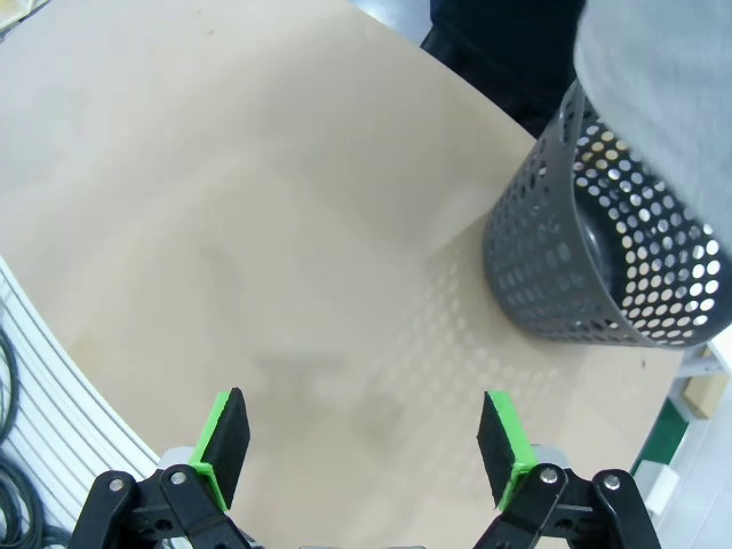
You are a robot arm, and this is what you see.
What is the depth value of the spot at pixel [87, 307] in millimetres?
376 millimetres
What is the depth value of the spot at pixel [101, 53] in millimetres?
442 millimetres
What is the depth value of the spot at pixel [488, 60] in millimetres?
510 millimetres
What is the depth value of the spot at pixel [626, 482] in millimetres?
80 millimetres
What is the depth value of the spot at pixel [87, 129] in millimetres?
417 millimetres
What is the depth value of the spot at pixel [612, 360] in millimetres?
467 millimetres
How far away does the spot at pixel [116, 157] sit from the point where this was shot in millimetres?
416 millimetres
